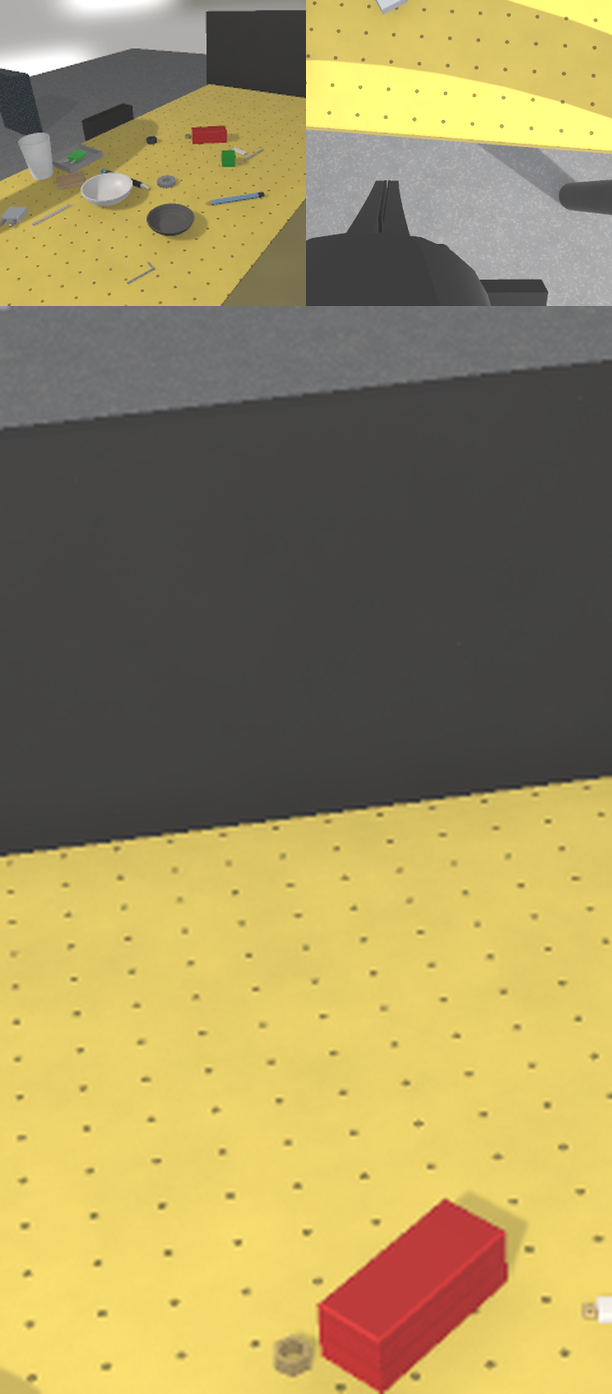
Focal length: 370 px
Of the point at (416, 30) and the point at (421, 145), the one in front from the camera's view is the point at (416, 30).
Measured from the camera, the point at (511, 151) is 1.25 metres away.
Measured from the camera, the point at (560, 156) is 1.26 metres away.
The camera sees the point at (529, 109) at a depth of 0.44 metres.
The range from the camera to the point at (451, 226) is 1.20 metres.
